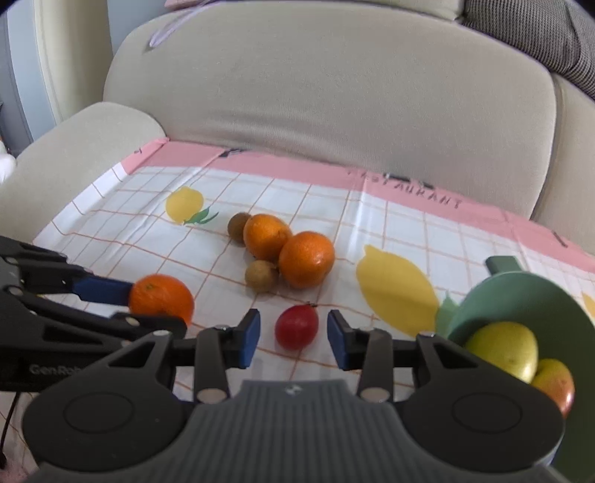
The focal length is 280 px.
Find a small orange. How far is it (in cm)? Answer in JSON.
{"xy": [306, 259], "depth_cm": 21.1}
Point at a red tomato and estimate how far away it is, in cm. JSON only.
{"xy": [296, 327], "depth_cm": 19.0}
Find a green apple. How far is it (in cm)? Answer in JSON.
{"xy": [507, 344], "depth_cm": 13.6}
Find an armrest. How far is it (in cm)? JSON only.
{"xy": [83, 146], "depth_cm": 39.1}
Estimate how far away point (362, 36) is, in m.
0.338
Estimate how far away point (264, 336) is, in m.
0.207
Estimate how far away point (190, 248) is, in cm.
26.7
